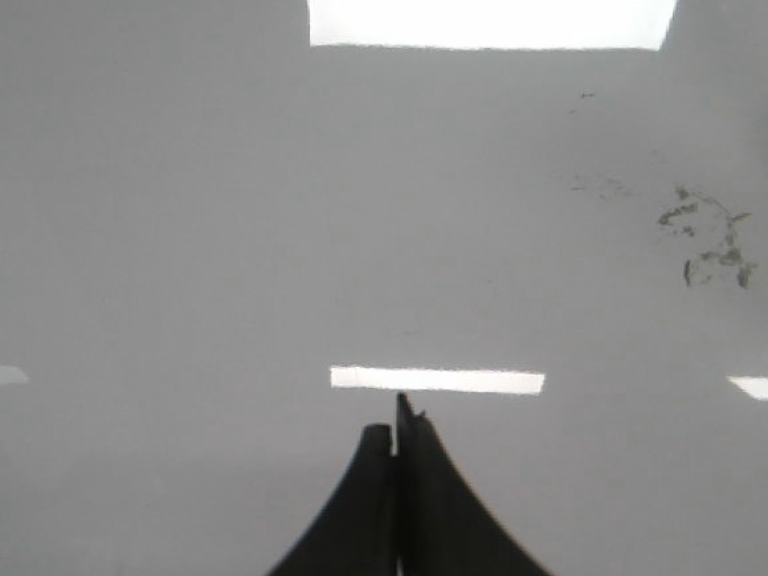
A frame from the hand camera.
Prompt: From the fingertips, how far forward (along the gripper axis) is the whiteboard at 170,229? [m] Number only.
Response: 0.241

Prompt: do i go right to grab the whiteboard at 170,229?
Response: no

